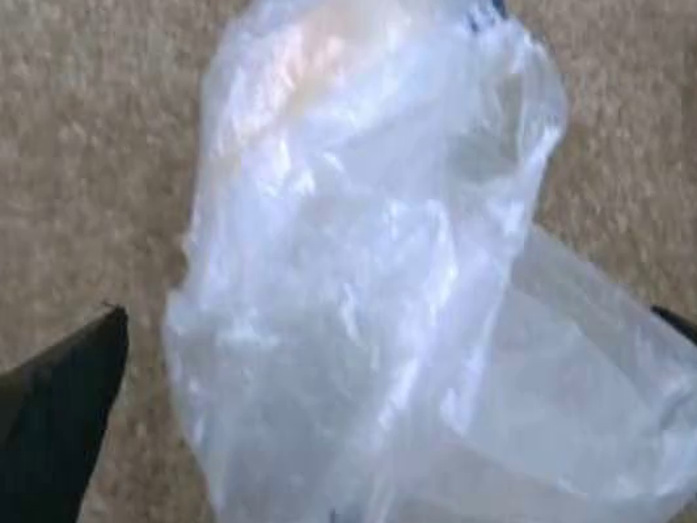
Length of the straight line joining the point at (674, 129) and the point at (611, 256) (millimeters)? Just the number.
Answer: 62
depth from camera for the point at (611, 256)
In millimeters, please. Just the number.
Answer: 185
How far does the camera sit from the point at (674, 129) (millimeters)? Just the number.
Answer: 222
How far is the point at (53, 125) located from the point at (444, 4) (millimeters)? Just the number.
Answer: 104
Am I right that the point at (7, 133) is closer to the camera than the point at (444, 4), or not?
Answer: No.
Give the depth of the point at (53, 125) relative to the camera. In millimeters, please. Just the number.
Answer: 164
What depth would a depth sensor at the camera report for the point at (173, 163) (millimeters)? Just the number.
Answer: 166
